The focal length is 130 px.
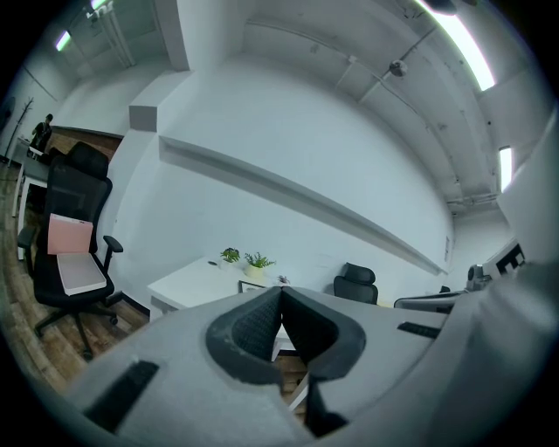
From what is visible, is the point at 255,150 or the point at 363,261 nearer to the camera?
the point at 255,150

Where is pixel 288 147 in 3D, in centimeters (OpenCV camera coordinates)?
(6.9, -57.8, 92.5)

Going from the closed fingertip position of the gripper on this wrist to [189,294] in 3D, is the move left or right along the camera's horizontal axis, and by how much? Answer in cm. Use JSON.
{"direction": "left", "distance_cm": 32.7}

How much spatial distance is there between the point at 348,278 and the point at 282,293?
1.163 metres

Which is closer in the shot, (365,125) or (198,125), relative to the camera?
(198,125)

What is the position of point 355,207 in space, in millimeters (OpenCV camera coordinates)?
(649, -129, 1027)

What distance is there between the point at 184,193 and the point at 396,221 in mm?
2058

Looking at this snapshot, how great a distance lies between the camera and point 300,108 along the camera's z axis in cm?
99.7

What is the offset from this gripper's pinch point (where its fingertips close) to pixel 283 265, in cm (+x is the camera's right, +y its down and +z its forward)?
(2.2, 29.2, 90.4)

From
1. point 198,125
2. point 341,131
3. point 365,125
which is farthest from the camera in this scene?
point 365,125

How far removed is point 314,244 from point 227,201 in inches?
30.98

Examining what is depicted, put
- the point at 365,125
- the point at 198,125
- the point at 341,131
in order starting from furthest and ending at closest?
the point at 365,125 → the point at 341,131 → the point at 198,125

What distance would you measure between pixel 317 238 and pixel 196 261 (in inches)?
36.24

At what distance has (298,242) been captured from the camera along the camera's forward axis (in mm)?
1056

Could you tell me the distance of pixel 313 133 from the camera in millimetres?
996

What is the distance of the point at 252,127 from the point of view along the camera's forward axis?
2.862 feet

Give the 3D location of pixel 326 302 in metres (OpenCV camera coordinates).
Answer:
(0.032, 0.055, 0.080)

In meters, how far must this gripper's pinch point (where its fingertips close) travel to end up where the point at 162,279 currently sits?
0.543

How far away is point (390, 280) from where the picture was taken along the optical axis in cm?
130.9

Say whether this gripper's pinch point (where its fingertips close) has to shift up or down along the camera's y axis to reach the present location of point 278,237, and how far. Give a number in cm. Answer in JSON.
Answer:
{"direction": "down", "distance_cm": 6.8}

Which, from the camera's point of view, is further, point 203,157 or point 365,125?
point 365,125

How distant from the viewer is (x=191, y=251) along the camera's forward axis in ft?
2.836

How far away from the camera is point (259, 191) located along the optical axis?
1.013 m

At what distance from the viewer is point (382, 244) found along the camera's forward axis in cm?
128.6

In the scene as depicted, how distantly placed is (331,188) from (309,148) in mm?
365

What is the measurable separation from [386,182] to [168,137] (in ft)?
6.834

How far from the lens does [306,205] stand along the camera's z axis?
1.094 meters
